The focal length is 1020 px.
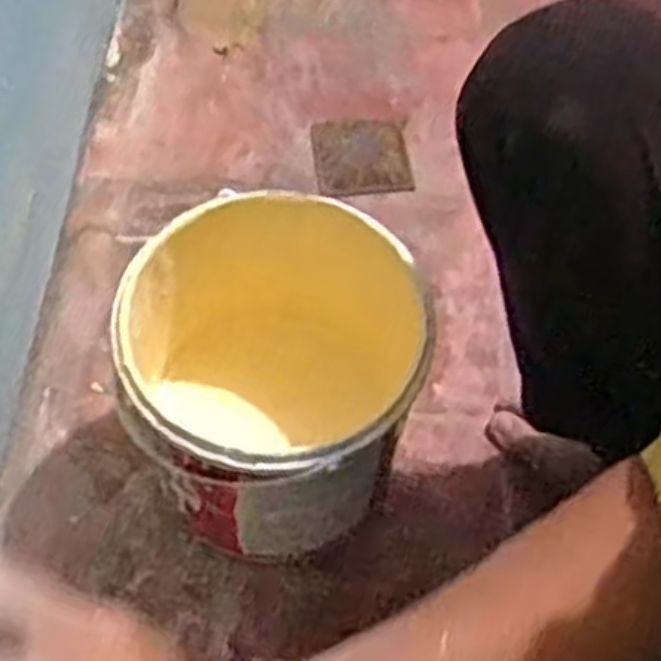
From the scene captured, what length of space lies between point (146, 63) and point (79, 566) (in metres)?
0.451

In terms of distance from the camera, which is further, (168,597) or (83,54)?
(83,54)

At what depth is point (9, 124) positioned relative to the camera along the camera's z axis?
674 millimetres

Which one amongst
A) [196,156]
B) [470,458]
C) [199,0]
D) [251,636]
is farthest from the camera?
[199,0]

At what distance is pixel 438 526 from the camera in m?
0.709

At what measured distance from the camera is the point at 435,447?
0.751 m

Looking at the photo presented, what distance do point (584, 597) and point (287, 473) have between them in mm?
208

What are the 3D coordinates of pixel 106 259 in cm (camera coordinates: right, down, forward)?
(-18.0, -5.8, 81.4)

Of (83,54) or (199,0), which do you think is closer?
(83,54)

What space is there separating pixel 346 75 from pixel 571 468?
405 millimetres

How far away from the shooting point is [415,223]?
2.750ft

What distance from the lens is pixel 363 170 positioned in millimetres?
847

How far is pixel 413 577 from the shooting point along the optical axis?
70.1cm

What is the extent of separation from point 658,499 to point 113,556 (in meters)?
0.411

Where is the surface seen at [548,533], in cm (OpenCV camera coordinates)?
(8.5, 7.9, 41.0)

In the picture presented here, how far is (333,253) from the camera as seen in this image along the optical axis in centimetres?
66.6

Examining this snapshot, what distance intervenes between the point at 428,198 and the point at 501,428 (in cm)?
21.4

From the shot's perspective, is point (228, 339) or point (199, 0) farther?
point (199, 0)

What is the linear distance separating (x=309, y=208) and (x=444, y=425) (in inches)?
8.47

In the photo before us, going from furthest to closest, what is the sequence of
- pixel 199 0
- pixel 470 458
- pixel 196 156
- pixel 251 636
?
pixel 199 0
pixel 196 156
pixel 470 458
pixel 251 636

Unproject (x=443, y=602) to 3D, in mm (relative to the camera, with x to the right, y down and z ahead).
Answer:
(43, 102, 398)

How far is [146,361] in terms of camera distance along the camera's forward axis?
0.707 meters

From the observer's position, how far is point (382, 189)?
84.7 cm
